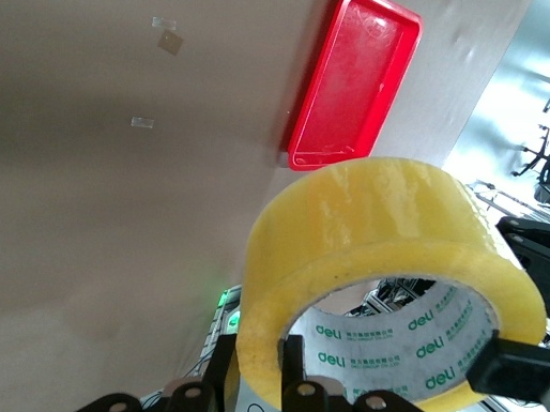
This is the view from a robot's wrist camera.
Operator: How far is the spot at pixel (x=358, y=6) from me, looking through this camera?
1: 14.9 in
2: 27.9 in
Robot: 2
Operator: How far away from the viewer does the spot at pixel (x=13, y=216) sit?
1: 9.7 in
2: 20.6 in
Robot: 2
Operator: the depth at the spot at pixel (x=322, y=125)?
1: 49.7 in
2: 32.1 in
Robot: 2
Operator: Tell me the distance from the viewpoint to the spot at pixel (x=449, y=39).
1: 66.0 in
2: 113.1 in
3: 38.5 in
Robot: 3
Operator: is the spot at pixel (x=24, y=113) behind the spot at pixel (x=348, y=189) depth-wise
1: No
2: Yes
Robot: 2
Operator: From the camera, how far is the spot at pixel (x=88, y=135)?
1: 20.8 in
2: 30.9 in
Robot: 1
